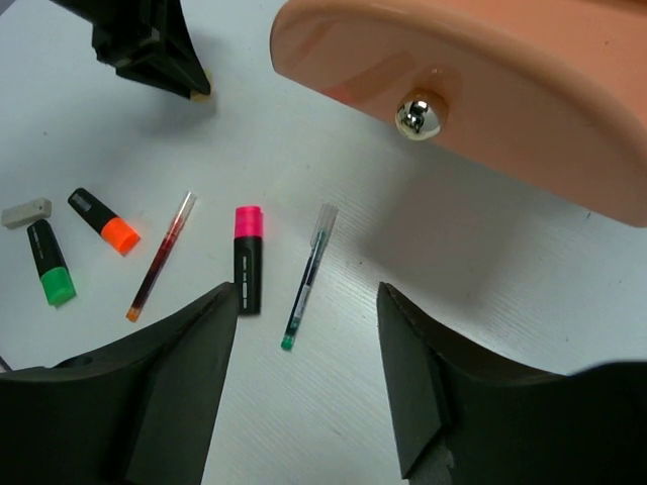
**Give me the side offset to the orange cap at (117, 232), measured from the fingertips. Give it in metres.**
Left: 0.209 m.

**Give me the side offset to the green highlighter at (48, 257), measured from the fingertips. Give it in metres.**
Left: 0.288 m.

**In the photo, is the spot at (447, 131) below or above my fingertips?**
Above.

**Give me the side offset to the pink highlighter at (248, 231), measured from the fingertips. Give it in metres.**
Left: 0.067 m.

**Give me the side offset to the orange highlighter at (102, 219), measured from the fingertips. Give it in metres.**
Left: 0.230 m.

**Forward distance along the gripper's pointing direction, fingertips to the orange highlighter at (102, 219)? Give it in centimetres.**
20.4 cm.

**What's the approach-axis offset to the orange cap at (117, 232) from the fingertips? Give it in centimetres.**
18.7 cm.

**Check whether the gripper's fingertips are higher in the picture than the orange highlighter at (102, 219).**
No.

